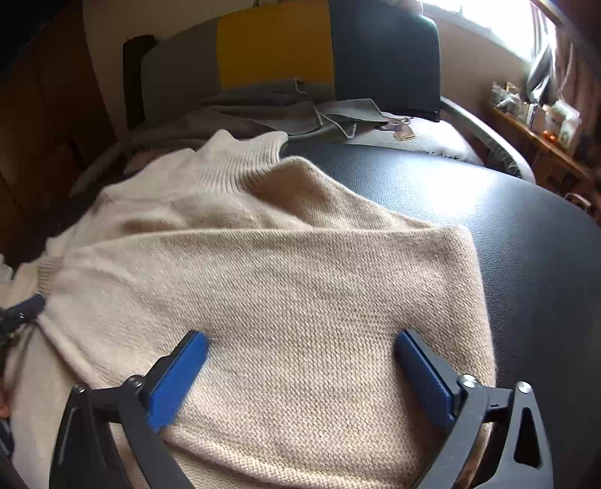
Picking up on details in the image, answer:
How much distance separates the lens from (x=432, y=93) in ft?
1.76

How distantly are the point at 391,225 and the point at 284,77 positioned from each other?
69.3 centimetres

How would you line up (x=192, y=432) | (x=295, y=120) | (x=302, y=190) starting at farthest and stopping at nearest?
(x=295, y=120) > (x=302, y=190) > (x=192, y=432)

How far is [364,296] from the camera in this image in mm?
117

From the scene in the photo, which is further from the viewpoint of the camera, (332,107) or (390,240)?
(332,107)

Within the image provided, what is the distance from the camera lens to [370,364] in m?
0.10

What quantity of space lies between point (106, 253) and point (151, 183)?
112mm

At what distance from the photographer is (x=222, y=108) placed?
0.56 metres

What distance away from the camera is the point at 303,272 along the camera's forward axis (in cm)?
12.8

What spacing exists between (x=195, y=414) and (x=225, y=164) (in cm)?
22.5

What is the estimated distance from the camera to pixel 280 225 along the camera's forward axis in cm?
15.5

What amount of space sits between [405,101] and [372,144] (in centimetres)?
31.4

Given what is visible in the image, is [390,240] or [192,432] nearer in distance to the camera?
[192,432]

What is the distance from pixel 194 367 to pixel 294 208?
125mm

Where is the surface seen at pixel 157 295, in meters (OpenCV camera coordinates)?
(-0.089, 0.023, 0.124)

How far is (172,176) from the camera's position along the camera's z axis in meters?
0.23

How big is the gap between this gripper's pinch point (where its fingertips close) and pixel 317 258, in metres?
0.04

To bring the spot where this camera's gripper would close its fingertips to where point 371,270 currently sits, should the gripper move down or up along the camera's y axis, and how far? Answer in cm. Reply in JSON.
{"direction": "up", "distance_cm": 3.0}

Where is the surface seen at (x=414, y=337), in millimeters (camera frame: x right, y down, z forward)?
(51, 35, 91)

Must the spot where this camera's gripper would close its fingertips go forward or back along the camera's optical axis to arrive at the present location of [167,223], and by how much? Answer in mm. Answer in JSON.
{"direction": "forward", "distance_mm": 35}

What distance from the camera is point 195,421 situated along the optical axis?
79mm

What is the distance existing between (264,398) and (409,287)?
0.09 metres

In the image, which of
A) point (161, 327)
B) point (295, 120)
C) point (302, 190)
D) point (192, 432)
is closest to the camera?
point (192, 432)

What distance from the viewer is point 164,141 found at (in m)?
0.55

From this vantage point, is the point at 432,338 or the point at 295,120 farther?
the point at 295,120

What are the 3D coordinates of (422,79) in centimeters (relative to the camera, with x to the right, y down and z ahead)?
(40.3, -59.6, 51.5)

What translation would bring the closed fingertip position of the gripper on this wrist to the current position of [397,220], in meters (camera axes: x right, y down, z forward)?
(0.071, -0.065, 0.032)
